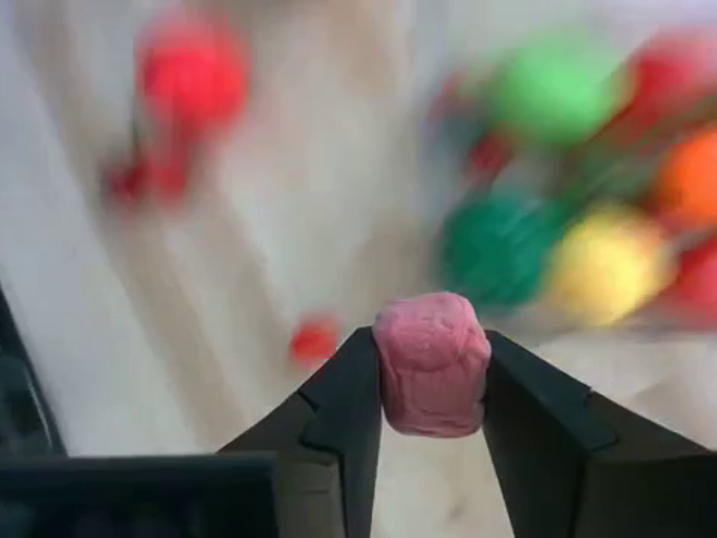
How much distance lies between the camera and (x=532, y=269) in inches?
8.32

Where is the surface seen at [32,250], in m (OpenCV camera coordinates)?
(-0.184, -0.011, 0.287)

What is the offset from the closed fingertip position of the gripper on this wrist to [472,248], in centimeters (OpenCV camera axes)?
(3.3, -2.8, 11.0)

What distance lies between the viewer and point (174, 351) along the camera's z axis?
0.907ft

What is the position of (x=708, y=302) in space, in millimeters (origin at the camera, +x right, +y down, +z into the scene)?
(175, 17, 229)

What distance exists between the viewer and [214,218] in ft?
0.931

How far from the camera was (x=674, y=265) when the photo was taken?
242 mm

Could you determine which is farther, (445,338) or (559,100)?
(559,100)

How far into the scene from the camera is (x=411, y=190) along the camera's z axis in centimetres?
27.9

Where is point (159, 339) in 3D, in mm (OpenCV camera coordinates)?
(-110, 39, 278)

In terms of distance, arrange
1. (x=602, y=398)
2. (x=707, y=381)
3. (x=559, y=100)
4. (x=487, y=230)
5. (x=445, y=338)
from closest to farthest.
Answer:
(x=602, y=398), (x=445, y=338), (x=487, y=230), (x=559, y=100), (x=707, y=381)

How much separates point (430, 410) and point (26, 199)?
0.951 feet

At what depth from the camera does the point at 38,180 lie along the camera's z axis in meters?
0.292

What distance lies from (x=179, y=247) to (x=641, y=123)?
26.0cm

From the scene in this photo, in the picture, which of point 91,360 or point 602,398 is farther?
point 91,360

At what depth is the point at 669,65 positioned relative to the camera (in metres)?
0.228

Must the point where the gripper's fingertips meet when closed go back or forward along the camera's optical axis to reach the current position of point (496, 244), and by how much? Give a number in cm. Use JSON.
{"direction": "forward", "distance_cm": 10.4}

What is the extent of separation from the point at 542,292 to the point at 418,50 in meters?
0.162

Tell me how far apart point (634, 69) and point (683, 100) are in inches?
1.18

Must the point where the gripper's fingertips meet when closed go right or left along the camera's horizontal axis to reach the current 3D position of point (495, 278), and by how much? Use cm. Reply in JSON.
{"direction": "right", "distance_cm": 4.2}

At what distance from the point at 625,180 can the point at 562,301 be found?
0.075 meters

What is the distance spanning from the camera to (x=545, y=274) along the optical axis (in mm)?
218

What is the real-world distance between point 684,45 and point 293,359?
26.1 cm

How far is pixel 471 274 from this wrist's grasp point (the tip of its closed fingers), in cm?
11.6

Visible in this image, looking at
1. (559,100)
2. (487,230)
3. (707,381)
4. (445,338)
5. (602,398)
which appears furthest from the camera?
(707,381)

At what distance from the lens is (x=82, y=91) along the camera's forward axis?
297mm

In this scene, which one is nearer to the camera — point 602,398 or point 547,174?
point 602,398
